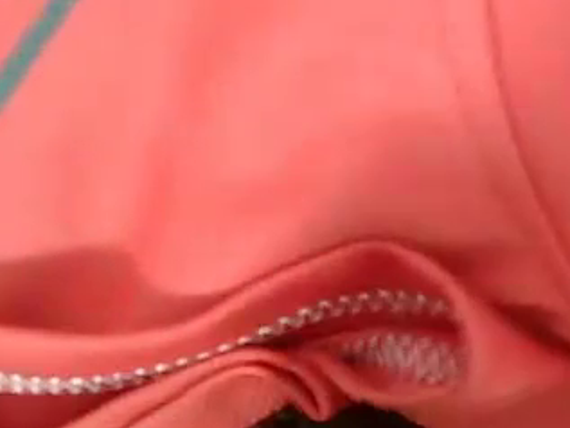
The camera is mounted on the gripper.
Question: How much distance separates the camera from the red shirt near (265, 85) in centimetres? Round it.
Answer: around 10 cm

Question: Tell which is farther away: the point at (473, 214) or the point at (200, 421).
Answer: the point at (200, 421)

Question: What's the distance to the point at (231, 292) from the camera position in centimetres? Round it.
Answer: around 11 cm

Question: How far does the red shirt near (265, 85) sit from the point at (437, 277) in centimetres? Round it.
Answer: around 3 cm

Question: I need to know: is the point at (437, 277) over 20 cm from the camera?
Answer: no

